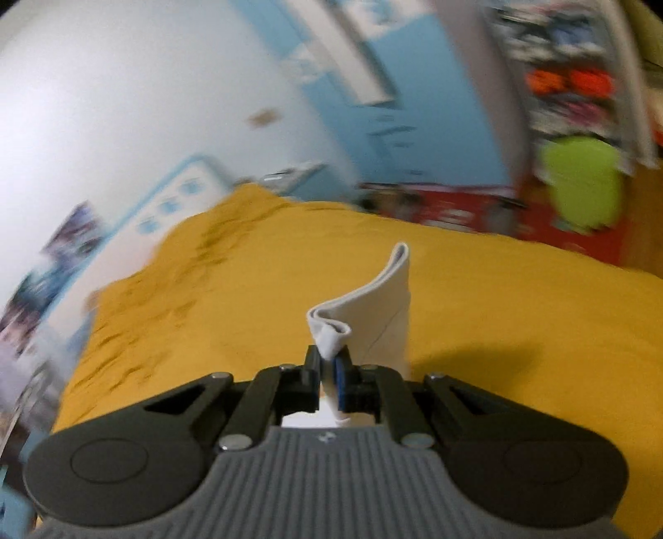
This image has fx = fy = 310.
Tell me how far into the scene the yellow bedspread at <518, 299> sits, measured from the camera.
0.326 metres
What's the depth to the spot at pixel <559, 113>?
0.935 metres
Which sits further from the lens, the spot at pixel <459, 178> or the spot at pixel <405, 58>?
the spot at pixel <459, 178>
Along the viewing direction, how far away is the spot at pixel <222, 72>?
1.573 metres
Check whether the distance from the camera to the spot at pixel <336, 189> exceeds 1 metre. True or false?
true
